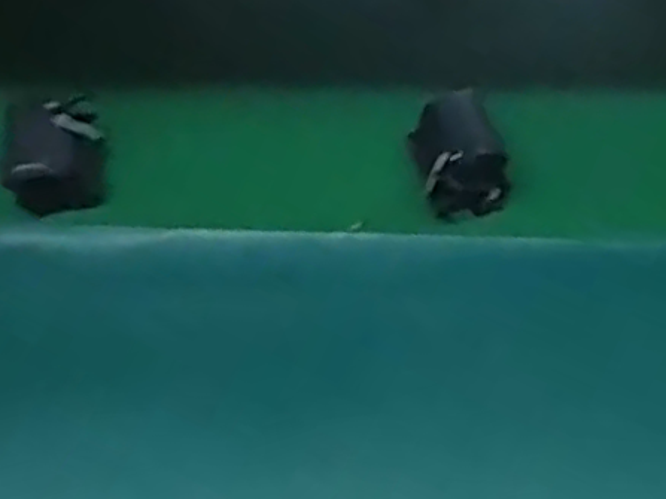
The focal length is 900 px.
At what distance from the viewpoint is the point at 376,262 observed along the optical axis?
505 millimetres

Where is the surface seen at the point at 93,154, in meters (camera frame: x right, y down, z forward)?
(-0.150, -0.058, 0.622)

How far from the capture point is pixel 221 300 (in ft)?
1.691

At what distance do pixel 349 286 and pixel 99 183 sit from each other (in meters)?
0.205

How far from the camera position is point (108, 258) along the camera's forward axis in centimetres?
54.2

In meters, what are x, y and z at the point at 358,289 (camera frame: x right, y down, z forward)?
(0.015, 0.023, 0.503)

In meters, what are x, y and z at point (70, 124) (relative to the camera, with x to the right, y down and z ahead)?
(-0.159, -0.075, 0.609)

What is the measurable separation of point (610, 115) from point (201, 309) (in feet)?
0.892

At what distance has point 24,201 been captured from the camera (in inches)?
23.46

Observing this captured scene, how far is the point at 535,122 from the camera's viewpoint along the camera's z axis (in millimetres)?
552

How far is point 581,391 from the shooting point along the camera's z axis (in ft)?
1.467

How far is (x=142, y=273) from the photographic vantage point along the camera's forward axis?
53.3 centimetres

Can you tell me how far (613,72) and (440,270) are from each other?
36.7 centimetres

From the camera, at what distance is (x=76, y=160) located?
0.613 m

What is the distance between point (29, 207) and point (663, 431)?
0.404m

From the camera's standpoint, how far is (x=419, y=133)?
57.7 cm
